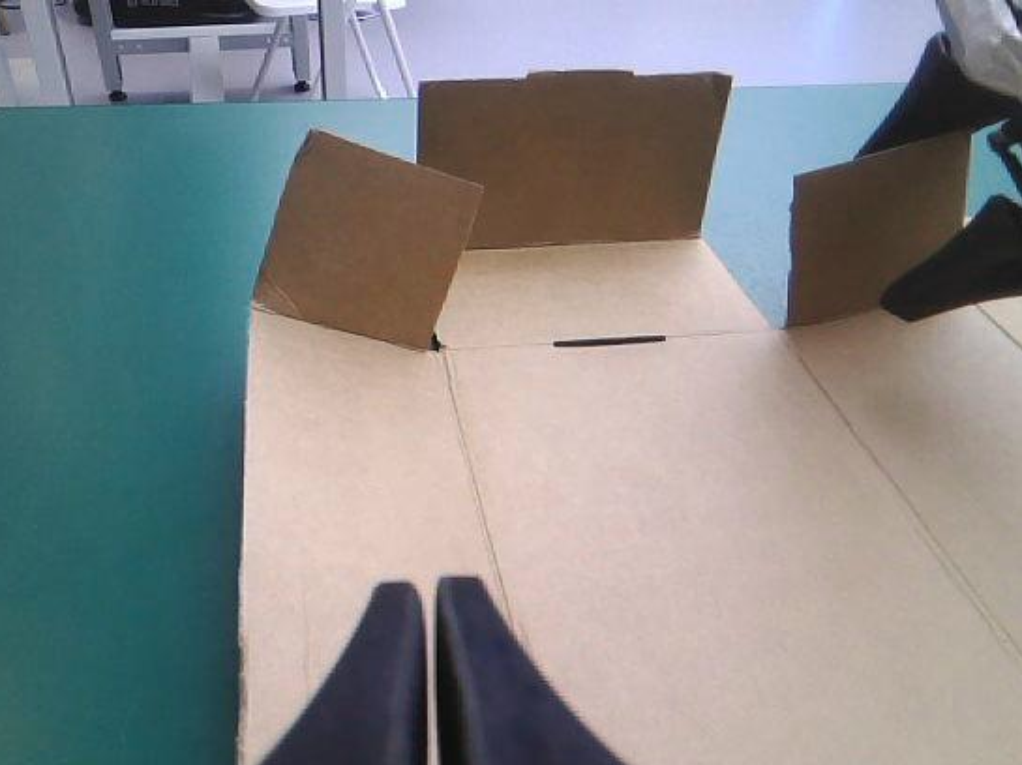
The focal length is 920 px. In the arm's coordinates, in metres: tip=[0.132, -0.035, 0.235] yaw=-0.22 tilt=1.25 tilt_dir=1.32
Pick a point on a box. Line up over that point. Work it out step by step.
Box: pixel (672, 561)
Spot straight below the gripper: below the picture
Offset right in the picture ~ 0.111 m
Offset up in the picture ~ 0.170 m
Picture right, in the arm's axes = (cos(yaw), sin(yaw)) = (cos(-0.22), sin(-0.22)) = (0.976, -0.218)
Picture up, in the arm's axes = (-sin(yaw), cos(yaw)) = (0.218, 0.976)
Move = offset right * picture right + offset up * picture up = 0.111 * (0.976, -0.218) + 0.170 * (0.218, 0.976) = (0.145, 0.142) m
Goal = tip + move = (0.132, -0.035) + (0.145, 0.142) = (0.277, 0.107) m
Distance to move = sqrt(0.145**2 + 0.142**2) = 0.203 m
Lined up to begin with (within 0.02 m)? 0.203 >= 0.02, so no
